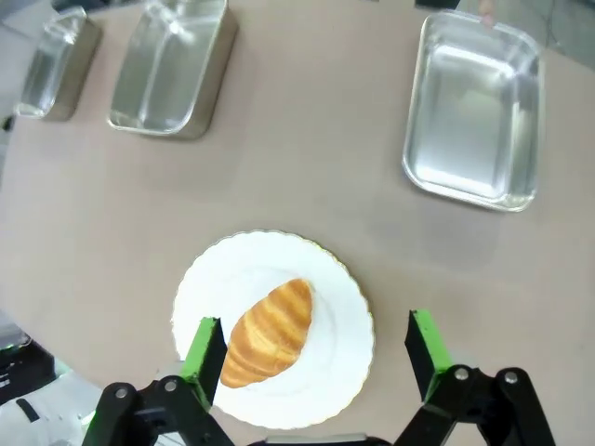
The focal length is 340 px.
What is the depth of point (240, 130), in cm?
35.8
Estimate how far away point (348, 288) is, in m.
0.317
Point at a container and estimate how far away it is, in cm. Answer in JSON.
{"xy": [474, 112], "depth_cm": 30.1}
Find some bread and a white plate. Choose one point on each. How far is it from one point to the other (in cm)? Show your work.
Bread: pixel (269, 333), depth ≈ 30.3 cm
White plate: pixel (345, 359), depth ≈ 31.8 cm
Gap across the image ≈ 8.1 cm
Depth gap = 31.8 - 30.3 = 1.5 cm
Distance = √(gap across the image² + depth gap²) = √(8.1² + 1.5²) = 8.2 cm
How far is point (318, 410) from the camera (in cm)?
32.2
